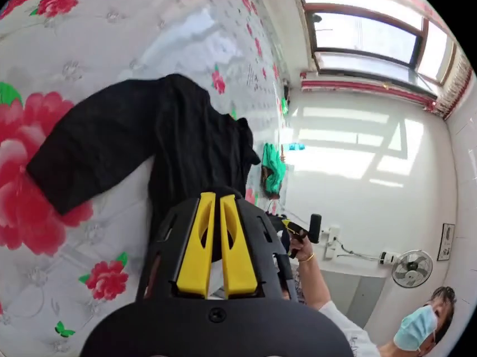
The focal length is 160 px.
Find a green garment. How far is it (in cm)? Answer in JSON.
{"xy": [272, 158], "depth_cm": 92.2}
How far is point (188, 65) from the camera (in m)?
0.32
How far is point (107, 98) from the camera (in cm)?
18.0
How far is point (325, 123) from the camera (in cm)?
154.2
